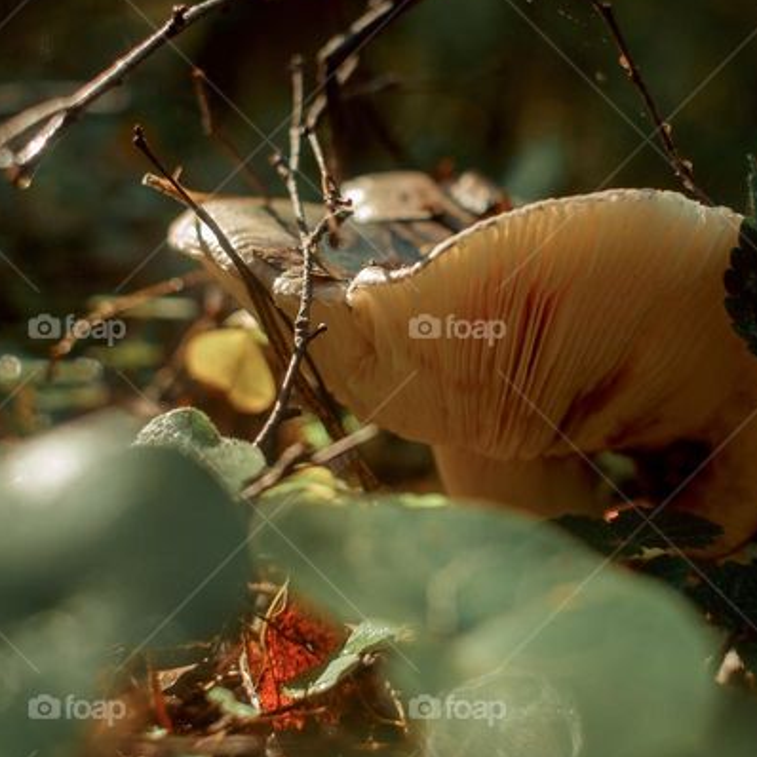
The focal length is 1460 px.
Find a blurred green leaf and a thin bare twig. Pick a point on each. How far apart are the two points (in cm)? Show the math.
Blurred green leaf: pixel (10, 605), depth ~ 14.3 cm
Thin bare twig: pixel (307, 263), depth ~ 17.9 cm
Offset across the image ~ 4.5 cm
Depth offset = 17.9 - 14.3 = 3.6 cm
Straight-line distance = sqrt(offset across the image**2 + depth offset**2) = sqrt(4.5**2 + 3.6**2) = 5.8 cm
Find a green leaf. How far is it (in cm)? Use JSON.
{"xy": [501, 607], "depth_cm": 16.5}
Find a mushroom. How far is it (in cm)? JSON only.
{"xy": [531, 337], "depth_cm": 19.2}
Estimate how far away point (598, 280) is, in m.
0.18
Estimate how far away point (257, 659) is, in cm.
17.6
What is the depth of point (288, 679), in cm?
16.9
